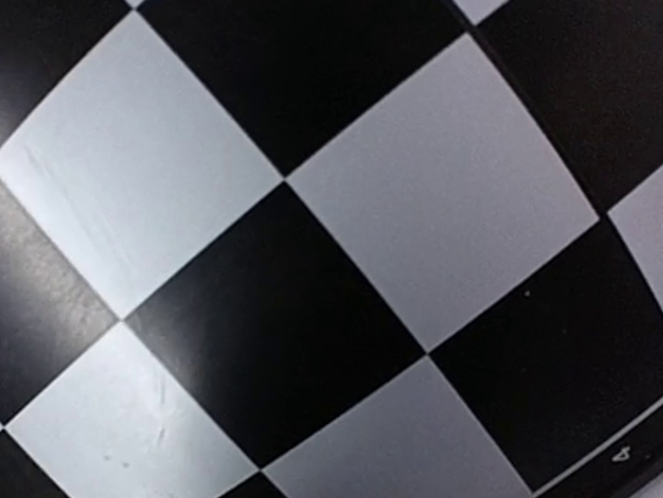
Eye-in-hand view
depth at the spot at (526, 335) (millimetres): 83
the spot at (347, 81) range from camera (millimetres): 77
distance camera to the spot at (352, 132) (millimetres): 78
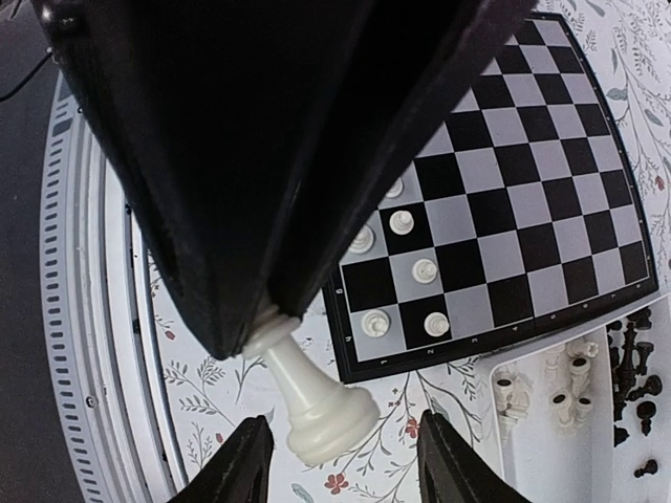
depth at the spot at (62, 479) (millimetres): 230
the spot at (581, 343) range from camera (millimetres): 223
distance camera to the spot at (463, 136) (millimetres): 241
